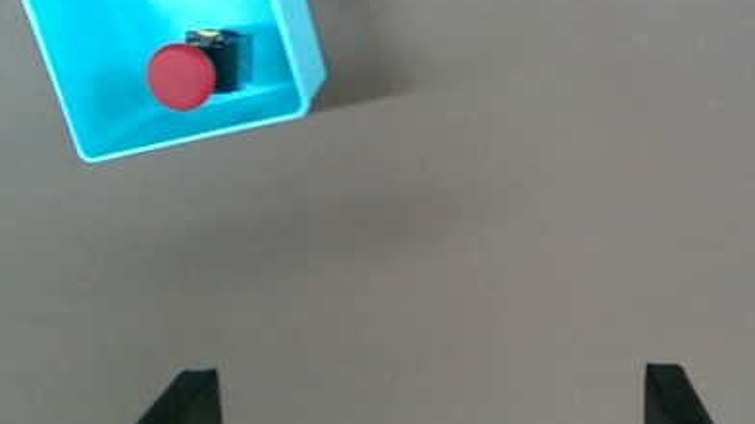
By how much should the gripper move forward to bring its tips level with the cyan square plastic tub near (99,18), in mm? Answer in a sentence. The approach-axis offset between the TCP and the cyan square plastic tub near (99,18) is 316 millimetres.
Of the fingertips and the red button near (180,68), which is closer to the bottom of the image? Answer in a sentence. The fingertips are nearer the bottom of the image than the red button near (180,68).
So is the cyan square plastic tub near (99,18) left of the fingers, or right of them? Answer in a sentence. The cyan square plastic tub near (99,18) is positioned to the gripper's left.
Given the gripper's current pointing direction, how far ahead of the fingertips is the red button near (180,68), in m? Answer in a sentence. The approach depth from the fingertips to the red button near (180,68) is about 0.254 metres.
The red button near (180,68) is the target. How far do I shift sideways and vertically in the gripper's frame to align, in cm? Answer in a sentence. To center the red button near (180,68) on the tool axis, the gripper moves 15.8 centimetres left and 6.0 centimetres up.
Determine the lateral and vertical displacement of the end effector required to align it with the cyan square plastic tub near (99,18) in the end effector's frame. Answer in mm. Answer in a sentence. The sideways and vertical offset from the gripper's axis to the cyan square plastic tub near (99,18) is 235 millimetres left and 90 millimetres up.
